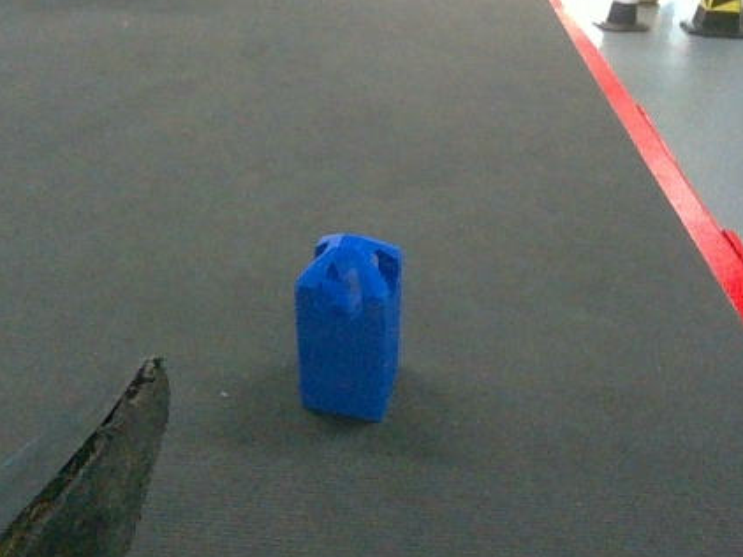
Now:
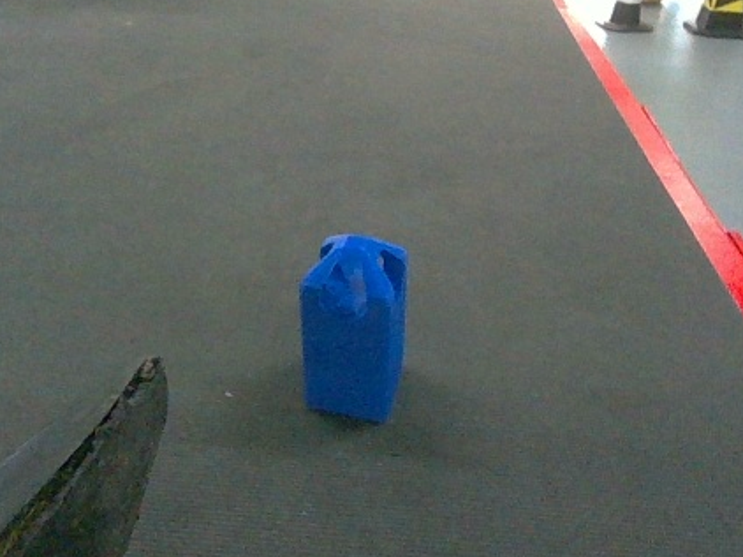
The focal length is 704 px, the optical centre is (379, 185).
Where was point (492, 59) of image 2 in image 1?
[488, 59]
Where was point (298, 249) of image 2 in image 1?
[293, 249]
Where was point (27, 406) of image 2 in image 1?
[22, 406]
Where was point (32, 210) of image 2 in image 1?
[28, 211]
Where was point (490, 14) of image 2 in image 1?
[486, 15]
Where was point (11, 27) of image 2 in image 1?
[7, 28]
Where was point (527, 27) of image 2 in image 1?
[523, 27]
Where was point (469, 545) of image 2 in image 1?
[464, 543]
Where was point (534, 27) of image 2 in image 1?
[530, 27]
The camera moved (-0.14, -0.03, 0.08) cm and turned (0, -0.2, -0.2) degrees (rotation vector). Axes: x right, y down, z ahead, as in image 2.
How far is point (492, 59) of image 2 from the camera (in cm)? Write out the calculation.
Match in image 1: (488, 59)
Lens distortion: small
With the camera's turn undone = (488, 59) rotated by (0, 0.2, 0.2) degrees = (491, 59)
Disparity in x = 491 − 492 = -1 px, too small to triangulate
Estimated depth ≈ 91.7 cm
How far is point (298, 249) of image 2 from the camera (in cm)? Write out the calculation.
Match in image 1: (293, 249)
Lens distortion: small
With the camera's turn undone = (293, 249) rotated by (0, 0.2, 0.2) degrees = (295, 249)
Disparity in x = 295 − 298 = -3 px, too small to triangulate
Estimated depth ≈ 50.7 cm
